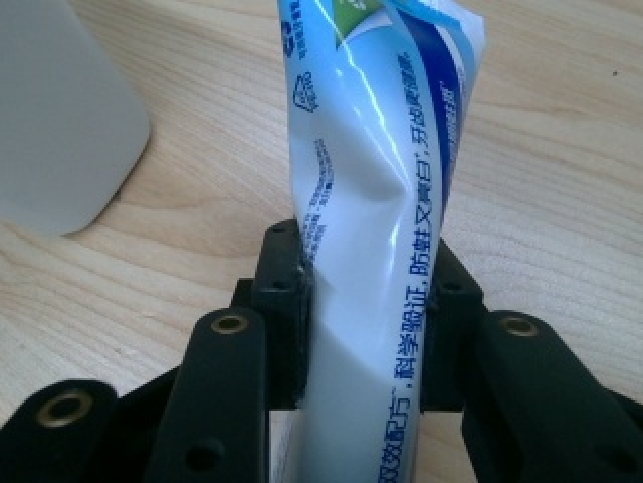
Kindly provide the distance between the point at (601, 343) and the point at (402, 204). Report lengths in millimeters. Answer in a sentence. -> distance from the point at (601, 343) to the point at (402, 204) is roughly 120 mm
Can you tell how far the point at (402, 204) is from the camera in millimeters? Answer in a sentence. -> Along the camera's viewing axis, the point at (402, 204) is 70 mm out.
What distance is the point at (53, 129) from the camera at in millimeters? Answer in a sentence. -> The z-distance from the camera to the point at (53, 129) is 139 mm.
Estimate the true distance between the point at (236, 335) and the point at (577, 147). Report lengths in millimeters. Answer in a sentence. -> The vector from the point at (236, 335) to the point at (577, 147) has a length of 158 mm.
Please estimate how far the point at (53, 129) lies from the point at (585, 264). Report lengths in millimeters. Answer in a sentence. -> The 3D distance between the point at (53, 129) and the point at (585, 264) comes to 187 mm.
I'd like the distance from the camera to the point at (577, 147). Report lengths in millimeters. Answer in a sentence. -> From the lens, the point at (577, 147) is about 169 mm away.
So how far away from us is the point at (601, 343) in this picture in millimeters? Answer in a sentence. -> The point at (601, 343) appears at a camera distance of 148 mm.
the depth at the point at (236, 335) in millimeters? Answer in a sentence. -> From the viewpoint of this photo, the point at (236, 335) is 70 mm away.
